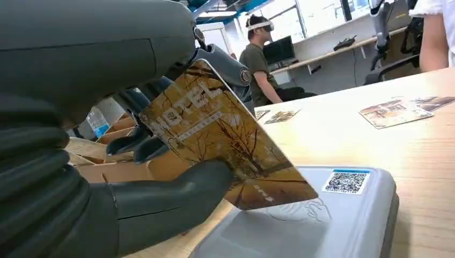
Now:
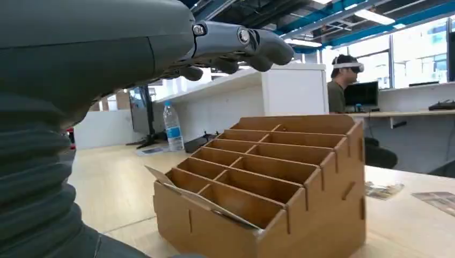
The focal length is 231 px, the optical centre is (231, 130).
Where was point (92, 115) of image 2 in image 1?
hidden
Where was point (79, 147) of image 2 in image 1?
hidden
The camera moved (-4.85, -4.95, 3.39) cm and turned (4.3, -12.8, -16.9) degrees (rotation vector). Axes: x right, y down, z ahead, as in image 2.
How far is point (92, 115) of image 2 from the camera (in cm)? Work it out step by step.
Same point in image 1: hidden, so can't triangulate
Estimated depth ≈ 120.5 cm
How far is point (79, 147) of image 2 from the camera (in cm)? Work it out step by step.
Same point in image 1: hidden, so can't triangulate
Estimated depth ≈ 118.6 cm
